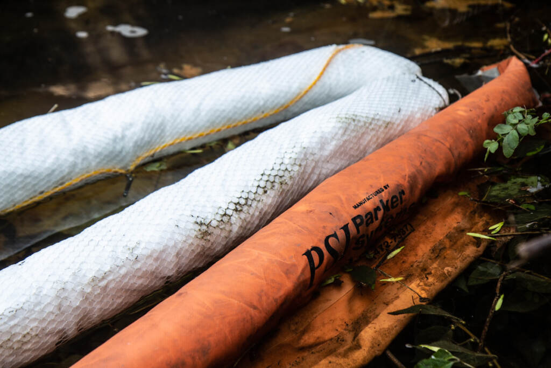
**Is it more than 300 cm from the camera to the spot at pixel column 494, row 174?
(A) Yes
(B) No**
B

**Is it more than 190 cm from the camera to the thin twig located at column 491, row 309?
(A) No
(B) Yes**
A

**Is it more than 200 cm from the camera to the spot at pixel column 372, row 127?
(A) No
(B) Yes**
A

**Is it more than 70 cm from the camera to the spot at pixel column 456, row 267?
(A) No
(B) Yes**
B

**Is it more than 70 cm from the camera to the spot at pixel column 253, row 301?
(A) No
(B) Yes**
B

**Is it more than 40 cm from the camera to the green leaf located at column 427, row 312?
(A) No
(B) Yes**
B

